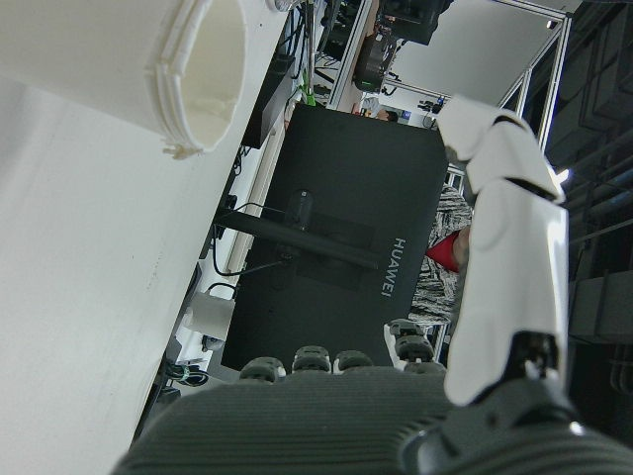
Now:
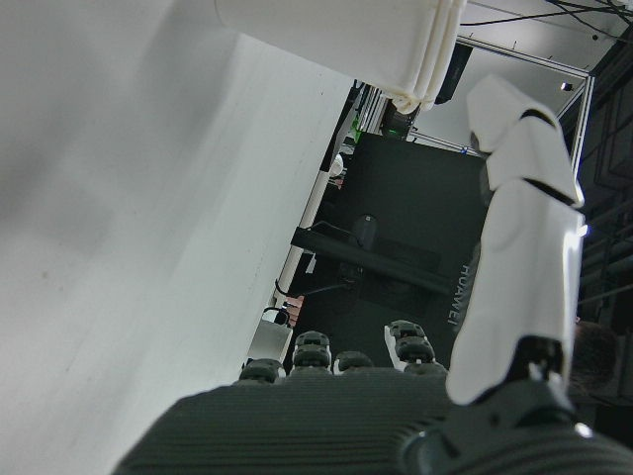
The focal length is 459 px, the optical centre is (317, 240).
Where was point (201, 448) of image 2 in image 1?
on the gripper
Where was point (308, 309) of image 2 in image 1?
[245, 286]
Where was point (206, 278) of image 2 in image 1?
[65, 299]
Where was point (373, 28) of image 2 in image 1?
[112, 84]
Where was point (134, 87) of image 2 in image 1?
out of view
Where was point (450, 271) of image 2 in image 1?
[383, 245]
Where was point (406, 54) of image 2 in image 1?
[150, 111]
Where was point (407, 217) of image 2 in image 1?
[343, 191]
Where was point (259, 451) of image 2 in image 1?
on the gripper
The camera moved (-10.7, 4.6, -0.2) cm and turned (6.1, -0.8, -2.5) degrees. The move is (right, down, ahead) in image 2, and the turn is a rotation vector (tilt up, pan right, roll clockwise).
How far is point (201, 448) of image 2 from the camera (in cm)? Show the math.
Match in image 1: it moves with the camera, so can't triangulate
Depth ≈ 8.3 cm
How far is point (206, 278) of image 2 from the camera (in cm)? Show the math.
Match in image 1: (65, 299)
Lens distortion: small
With the camera's turn undone = (65, 299) rotated by (-6.1, 0.8, 2.5) degrees = (65, 338)
Parallax in x = 65 - 206 = -141 px
Pixels from centre = 65 - 317 = -252 px
Depth = (focal length · move right - pixels from centre · move ahead) / parallax = (459 · (-10.7) - (-252) · (-0.2)) / (-141) = (-4911.3 - 50.4) / (-141) = -4961.7 / (-141) = 35.2 cm
